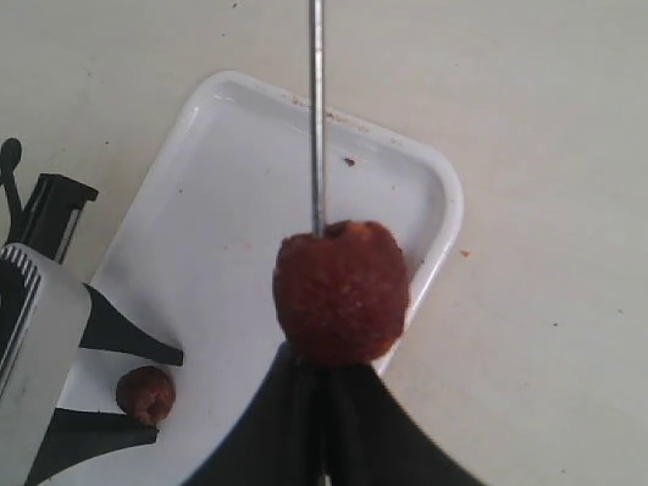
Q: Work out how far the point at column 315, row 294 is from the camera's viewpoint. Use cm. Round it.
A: Around 10 cm.
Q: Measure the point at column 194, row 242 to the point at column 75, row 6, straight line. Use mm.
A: About 270 mm, straight-line.
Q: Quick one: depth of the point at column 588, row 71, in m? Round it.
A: Somewhere near 0.23 m.
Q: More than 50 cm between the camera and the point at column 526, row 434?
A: no
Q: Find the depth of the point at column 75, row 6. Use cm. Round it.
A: Around 47 cm.
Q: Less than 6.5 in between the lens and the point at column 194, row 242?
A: no
